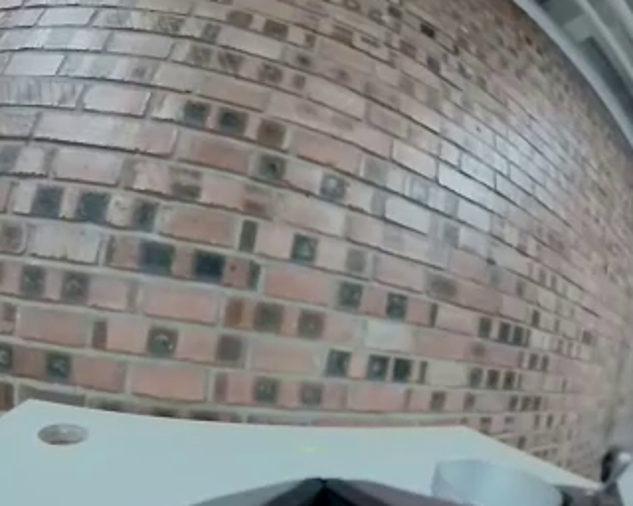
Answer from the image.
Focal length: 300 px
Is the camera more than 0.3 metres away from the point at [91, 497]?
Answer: No
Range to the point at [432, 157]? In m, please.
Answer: 0.598
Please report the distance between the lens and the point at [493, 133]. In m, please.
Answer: 0.698
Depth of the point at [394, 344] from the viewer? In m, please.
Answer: 0.500
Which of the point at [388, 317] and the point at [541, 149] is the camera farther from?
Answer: point at [541, 149]
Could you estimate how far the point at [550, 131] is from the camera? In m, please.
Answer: 0.838
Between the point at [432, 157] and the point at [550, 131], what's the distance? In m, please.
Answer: 0.610
